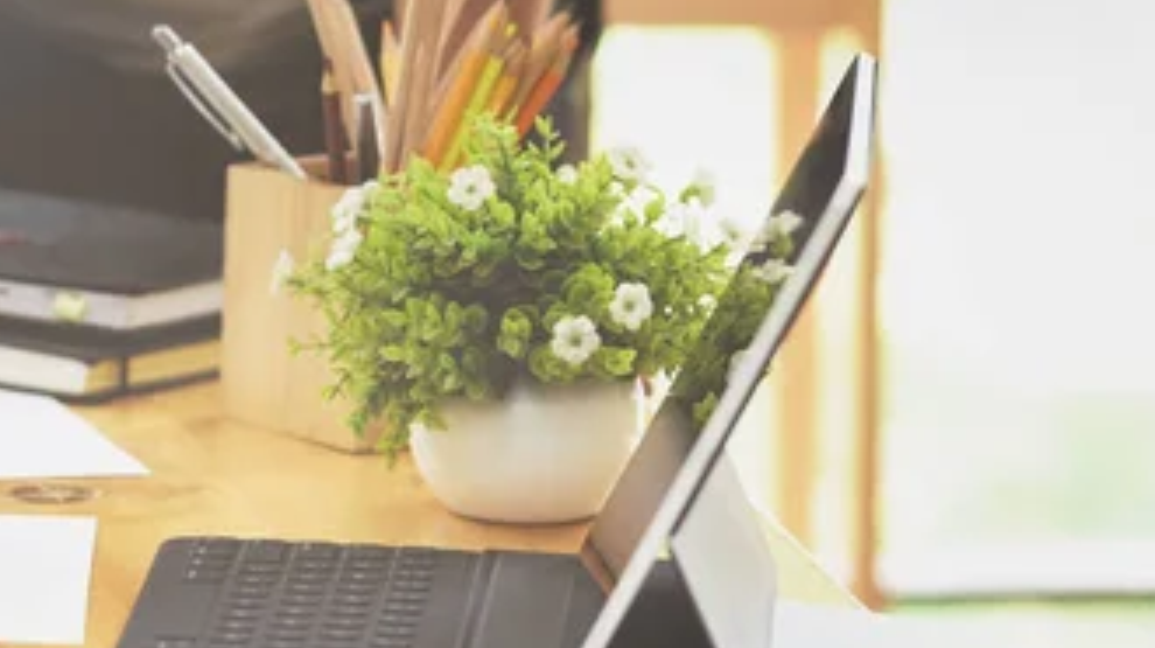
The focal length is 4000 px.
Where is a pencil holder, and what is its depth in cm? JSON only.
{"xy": [278, 309], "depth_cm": 159.1}
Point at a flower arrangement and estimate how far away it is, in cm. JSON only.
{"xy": [523, 278], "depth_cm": 143.2}
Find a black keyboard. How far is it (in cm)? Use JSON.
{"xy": [292, 632], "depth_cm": 129.4}
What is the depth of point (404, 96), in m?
1.539
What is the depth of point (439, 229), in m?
1.428
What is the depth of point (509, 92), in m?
1.530
